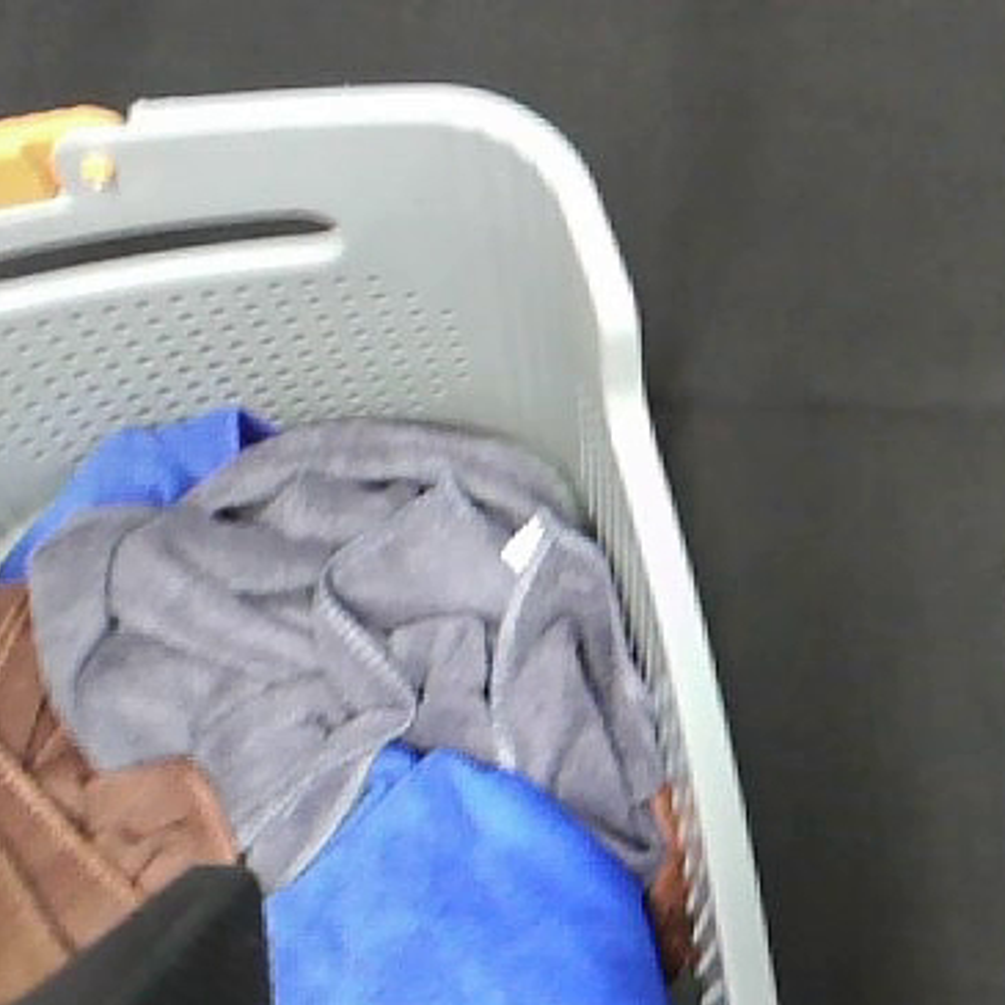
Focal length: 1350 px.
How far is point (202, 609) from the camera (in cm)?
44.3
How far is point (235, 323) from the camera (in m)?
0.45
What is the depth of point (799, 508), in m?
0.53
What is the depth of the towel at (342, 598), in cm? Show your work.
Real size ≈ 13.6 cm
Edge pixels: (336, 425), (350, 805)
Size in pixels = √((350 − 336)² + (805 − 425)²) = 380 px
Distance from the camera = focal length × real size / size in pixels = 1350 × 13.6 / 380 = 48.3 cm
